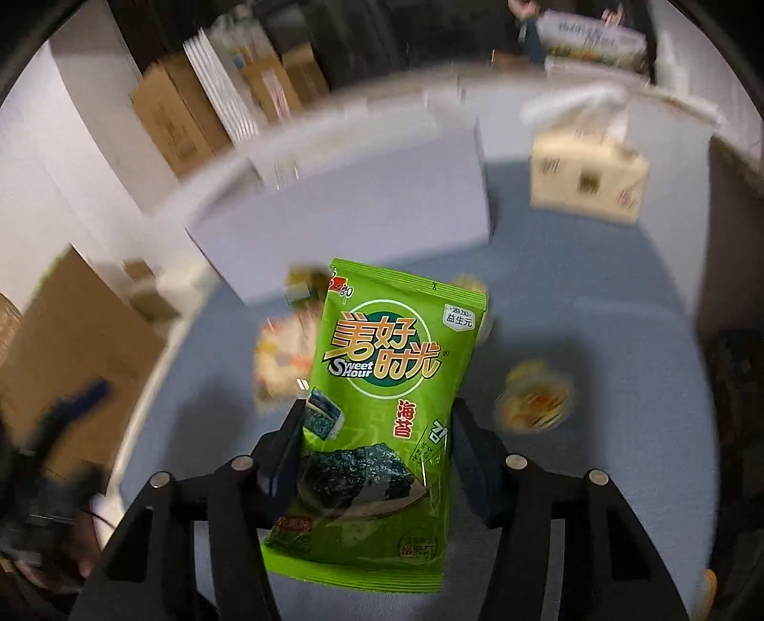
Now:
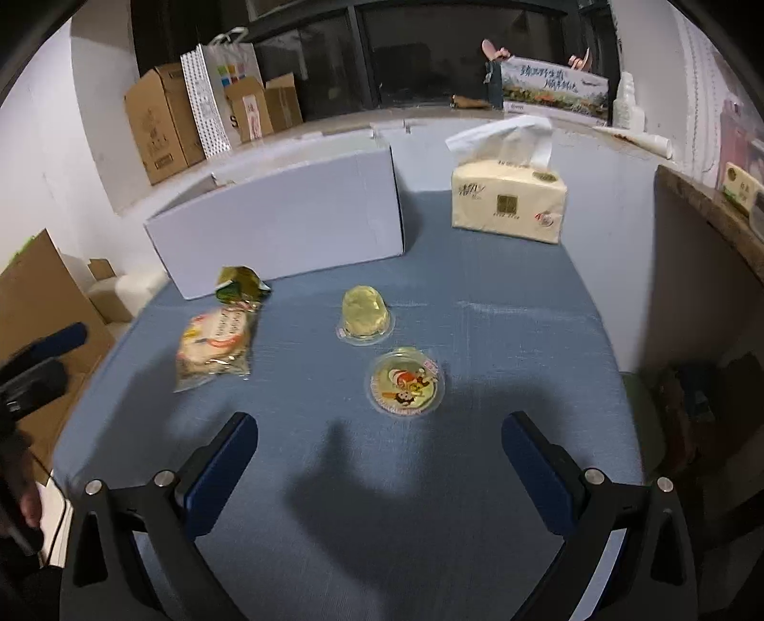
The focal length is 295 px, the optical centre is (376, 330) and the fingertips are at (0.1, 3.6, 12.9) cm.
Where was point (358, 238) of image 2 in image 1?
[441, 224]
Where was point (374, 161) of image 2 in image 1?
[459, 143]
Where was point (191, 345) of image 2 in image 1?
[268, 362]
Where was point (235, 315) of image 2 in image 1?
[316, 325]
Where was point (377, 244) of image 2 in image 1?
[459, 227]
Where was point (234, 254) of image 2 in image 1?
[300, 251]
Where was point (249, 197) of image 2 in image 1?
[313, 193]
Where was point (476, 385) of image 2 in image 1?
[600, 396]
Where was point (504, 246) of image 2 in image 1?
[589, 228]
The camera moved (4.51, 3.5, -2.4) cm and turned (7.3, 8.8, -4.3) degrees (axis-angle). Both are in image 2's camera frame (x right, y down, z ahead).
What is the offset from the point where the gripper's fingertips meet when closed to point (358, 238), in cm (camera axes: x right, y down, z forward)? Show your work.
In image 1: (441, 224)
Lens distortion: too large to triangulate
Depth by eye ≈ 29.0 cm
Right of the camera ≈ -1.9 cm
Down from the camera ≈ -9.4 cm
From the fingertips = (right, down, depth) − fingertips = (-1.9, -9.4, 29.0) − (0.1, 3.6, 12.9) = (-2.0, -13.0, 16.1) cm
Is that point where the fingertips would close? no
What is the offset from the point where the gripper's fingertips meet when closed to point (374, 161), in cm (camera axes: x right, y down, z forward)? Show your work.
In image 1: (459, 143)
Lens distortion: too large to triangulate
Depth by eye ≈ 23.3 cm
Right of the camera ≈ -0.2 cm
Down from the camera ≈ -15.1 cm
From the fingertips = (right, down, depth) − fingertips = (-0.2, -15.1, 23.3) − (0.1, 3.6, 12.9) = (-0.3, -18.7, 10.4) cm
Is that point where the fingertips would close? no
